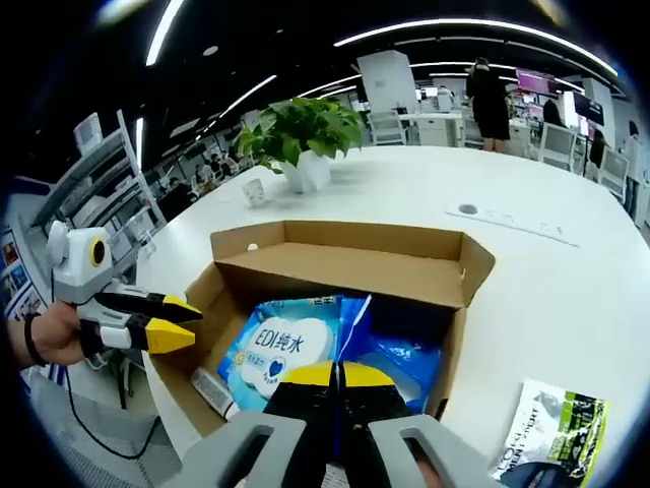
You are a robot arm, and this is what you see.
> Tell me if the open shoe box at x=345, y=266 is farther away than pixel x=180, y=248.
No.
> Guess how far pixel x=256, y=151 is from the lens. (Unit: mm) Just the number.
514
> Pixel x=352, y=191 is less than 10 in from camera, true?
No.
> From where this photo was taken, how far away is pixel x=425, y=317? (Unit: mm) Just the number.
142
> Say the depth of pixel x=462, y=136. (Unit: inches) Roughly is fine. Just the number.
86
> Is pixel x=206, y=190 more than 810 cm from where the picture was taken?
No.
